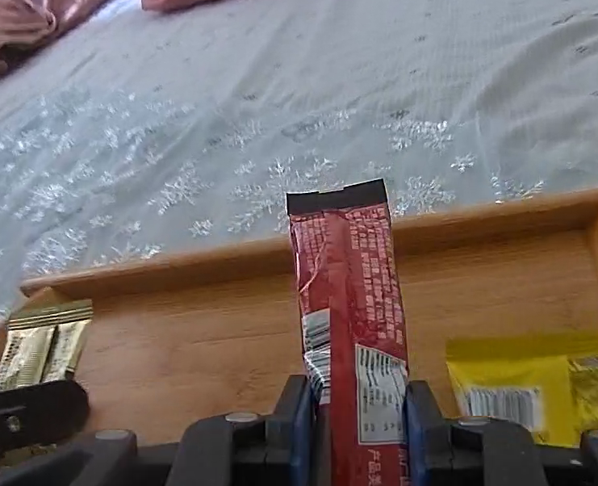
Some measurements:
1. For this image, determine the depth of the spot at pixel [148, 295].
34.1 centimeters
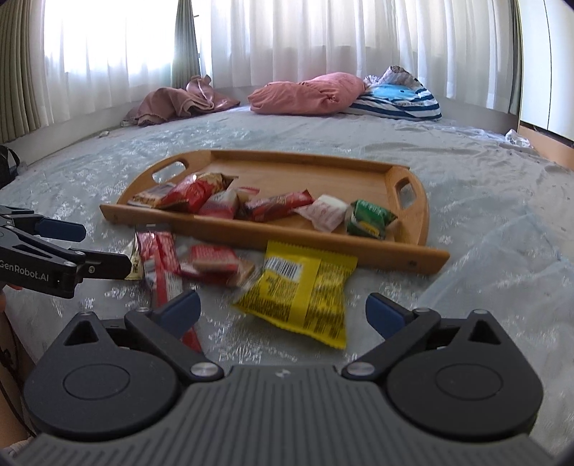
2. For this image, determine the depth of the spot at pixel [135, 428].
3.4 centimeters
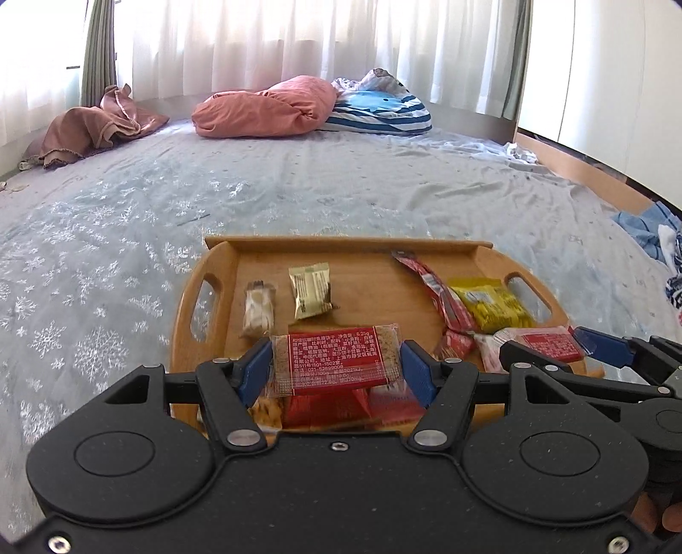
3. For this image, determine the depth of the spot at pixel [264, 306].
26.4 centimeters
